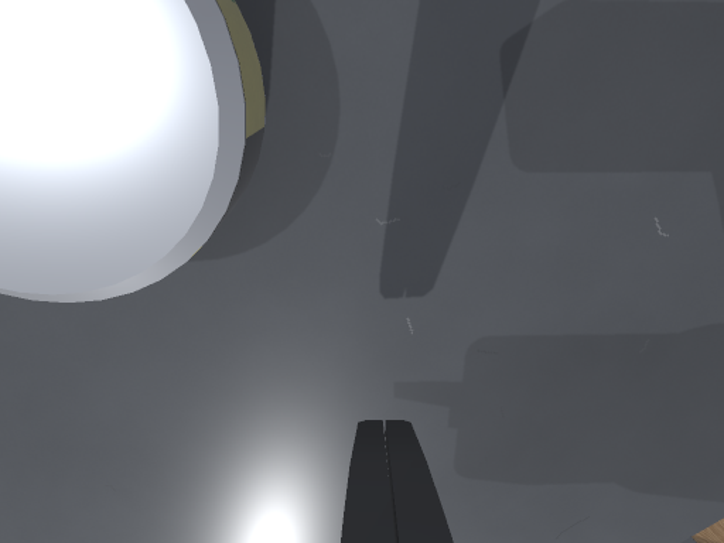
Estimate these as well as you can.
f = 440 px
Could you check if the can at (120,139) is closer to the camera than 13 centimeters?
Yes
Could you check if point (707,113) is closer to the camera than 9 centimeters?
No
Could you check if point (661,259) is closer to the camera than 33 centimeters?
Yes
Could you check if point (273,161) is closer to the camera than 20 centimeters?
Yes
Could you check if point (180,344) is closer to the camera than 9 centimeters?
No
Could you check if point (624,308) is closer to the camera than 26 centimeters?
Yes
